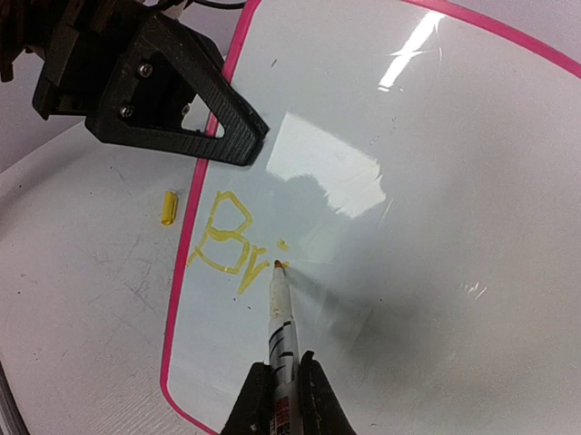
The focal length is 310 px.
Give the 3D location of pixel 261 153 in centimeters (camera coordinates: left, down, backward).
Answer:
(0.9, -2.8, -13.0)

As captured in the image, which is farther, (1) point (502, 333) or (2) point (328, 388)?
(1) point (502, 333)

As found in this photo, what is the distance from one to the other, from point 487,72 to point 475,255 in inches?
2.77

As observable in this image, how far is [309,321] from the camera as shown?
0.451ft

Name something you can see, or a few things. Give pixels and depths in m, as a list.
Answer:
- marker [280, 316]: 0.106 m
- whiteboard [436, 181]: 0.107 m

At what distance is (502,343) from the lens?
0.344 ft

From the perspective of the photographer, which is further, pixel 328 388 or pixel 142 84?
pixel 142 84

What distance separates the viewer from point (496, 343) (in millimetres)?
106

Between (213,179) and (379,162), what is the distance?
74 mm

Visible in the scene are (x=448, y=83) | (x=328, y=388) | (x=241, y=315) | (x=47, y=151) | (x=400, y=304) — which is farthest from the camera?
(x=47, y=151)

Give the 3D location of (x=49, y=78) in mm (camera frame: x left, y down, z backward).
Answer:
(106, -64, -104)

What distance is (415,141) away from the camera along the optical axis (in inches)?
4.21

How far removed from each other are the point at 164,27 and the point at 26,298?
0.33 meters

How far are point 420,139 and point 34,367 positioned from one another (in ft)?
1.20

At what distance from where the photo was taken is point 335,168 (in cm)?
12.0

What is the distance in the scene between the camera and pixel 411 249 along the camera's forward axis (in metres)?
0.12

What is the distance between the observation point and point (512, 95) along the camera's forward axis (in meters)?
0.09

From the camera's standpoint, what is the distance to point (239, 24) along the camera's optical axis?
12.1cm
